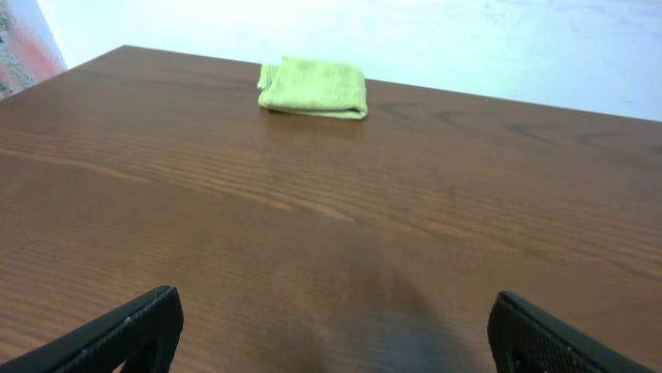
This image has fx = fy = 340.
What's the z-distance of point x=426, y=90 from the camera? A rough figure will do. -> 567 millimeters
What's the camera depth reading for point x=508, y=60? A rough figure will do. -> 568 millimeters
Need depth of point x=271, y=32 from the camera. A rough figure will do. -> 622 millimeters
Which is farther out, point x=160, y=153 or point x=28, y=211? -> point x=160, y=153
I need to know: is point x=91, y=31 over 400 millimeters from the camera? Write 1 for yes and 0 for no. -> 1
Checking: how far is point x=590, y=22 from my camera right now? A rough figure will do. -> 512 millimeters
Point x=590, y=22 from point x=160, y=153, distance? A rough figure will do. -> 646 millimeters
